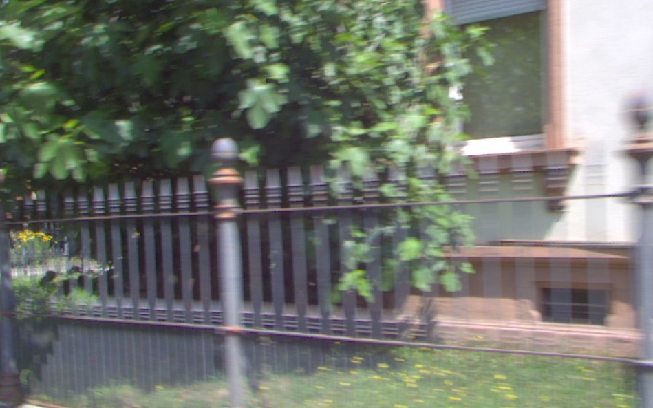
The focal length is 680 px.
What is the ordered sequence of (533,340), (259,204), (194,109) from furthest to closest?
(533,340) → (194,109) → (259,204)

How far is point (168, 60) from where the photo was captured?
4569 mm

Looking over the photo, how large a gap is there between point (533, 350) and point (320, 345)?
2.00 meters

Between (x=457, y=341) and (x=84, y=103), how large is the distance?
3.67 m

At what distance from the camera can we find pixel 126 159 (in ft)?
14.4

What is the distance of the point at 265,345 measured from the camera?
6272 millimetres

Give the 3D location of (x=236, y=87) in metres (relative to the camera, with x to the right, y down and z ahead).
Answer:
(-0.55, -0.71, 4.35)

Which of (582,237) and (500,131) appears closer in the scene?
(582,237)

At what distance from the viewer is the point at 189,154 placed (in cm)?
438

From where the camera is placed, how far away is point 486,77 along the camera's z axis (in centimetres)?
618

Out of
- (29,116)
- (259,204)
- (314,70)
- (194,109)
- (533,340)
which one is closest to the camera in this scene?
(259,204)

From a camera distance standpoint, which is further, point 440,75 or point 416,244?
point 440,75

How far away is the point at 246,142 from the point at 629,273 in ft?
10.6

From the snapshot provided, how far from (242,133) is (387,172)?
151 cm

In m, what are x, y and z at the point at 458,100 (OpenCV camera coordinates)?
(1.27, -0.96, 6.46)

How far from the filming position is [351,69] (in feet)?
17.2

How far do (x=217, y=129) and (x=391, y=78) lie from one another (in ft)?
4.32

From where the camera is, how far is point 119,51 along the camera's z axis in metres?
4.16

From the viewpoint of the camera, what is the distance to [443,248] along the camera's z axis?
4.89 metres

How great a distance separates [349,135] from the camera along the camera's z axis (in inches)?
186

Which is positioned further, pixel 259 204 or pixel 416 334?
pixel 416 334

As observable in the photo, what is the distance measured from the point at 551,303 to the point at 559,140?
1.38m

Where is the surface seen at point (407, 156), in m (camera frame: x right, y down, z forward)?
(0.56, -0.31, 4.60)
